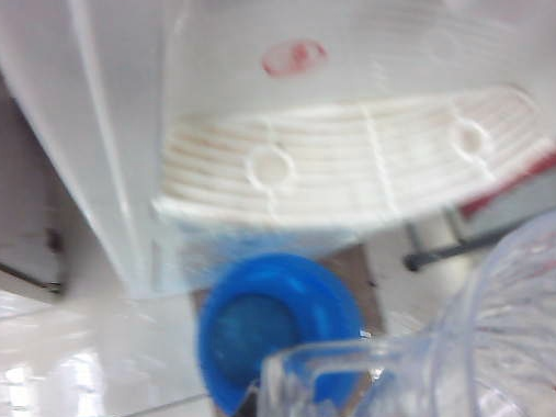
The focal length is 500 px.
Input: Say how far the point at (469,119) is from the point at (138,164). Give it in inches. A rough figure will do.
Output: approx. 7 inches
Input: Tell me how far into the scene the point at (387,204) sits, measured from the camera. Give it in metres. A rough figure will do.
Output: approx. 0.27 metres
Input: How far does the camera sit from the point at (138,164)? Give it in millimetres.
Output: approx. 190 millimetres
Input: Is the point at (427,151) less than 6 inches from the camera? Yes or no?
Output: no
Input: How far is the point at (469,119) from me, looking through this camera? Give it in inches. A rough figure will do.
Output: approx. 11 inches
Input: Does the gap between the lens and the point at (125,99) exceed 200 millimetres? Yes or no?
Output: no
